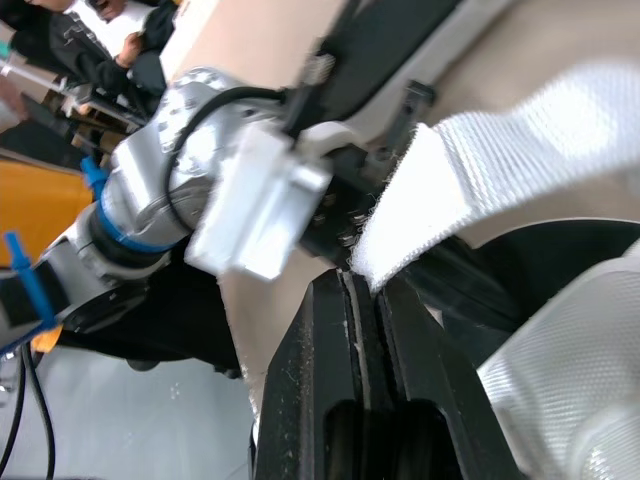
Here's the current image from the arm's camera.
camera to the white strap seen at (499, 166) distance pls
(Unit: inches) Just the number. 2.7
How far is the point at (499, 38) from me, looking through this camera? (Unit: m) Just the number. 0.237
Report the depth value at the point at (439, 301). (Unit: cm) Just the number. 15.1
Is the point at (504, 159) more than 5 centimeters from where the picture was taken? yes
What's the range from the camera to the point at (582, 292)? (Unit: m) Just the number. 0.130
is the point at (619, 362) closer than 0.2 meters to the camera yes
